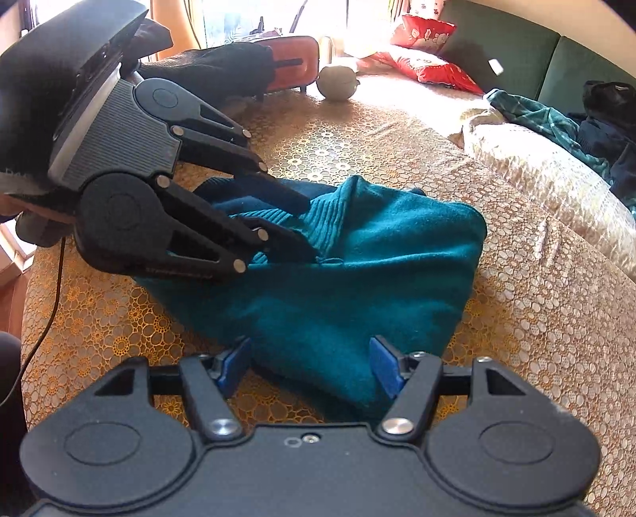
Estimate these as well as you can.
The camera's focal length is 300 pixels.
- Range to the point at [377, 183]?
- about 35.1 cm
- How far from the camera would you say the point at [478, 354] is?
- about 20.5 cm
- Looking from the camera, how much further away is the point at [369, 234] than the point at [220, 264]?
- about 8.6 cm
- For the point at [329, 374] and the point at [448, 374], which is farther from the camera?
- the point at [329, 374]
